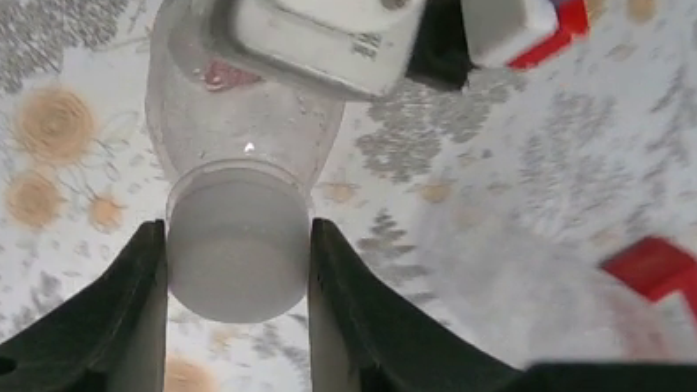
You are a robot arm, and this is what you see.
Does a rightward nudge carry the bottle seen at x=242, y=140 toward the centre or away from the centre of the image? toward the centre
If the robot was trying to centre the pale whitish cap seen at x=239, y=223, did its aim overshoot to the right? yes
If the bottle seen at x=242, y=140 slid sideways at a constant speed, which way, left or right, would get it out of the photo sooner? left
Suppose the picture is drawn on a screen starting at its top row. Which shows up first, the bottle seen at x=242, y=140 or the pale whitish cap seen at x=239, y=223? the bottle
